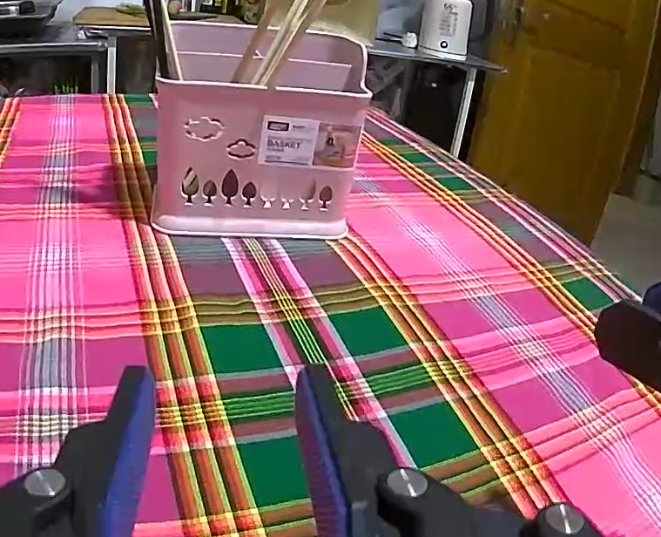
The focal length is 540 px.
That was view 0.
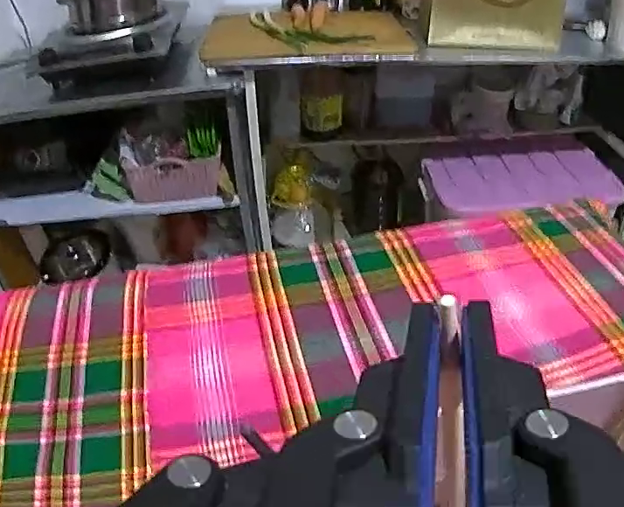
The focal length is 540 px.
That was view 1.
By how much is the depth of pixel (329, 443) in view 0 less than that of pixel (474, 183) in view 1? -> 123.5 cm
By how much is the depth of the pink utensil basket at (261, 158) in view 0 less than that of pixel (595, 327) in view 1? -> 8.0 cm
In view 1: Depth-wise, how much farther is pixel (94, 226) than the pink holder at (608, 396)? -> roughly 113.2 cm
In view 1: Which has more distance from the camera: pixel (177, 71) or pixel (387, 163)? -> pixel (387, 163)
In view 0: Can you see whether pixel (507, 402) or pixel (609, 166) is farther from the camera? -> pixel (609, 166)
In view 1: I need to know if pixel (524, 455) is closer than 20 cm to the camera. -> yes
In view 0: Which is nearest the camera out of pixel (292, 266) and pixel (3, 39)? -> pixel (292, 266)
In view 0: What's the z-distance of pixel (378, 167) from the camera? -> roughly 55.3 cm
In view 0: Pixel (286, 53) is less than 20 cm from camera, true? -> no
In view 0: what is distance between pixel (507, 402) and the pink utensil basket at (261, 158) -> roughly 22.0 cm
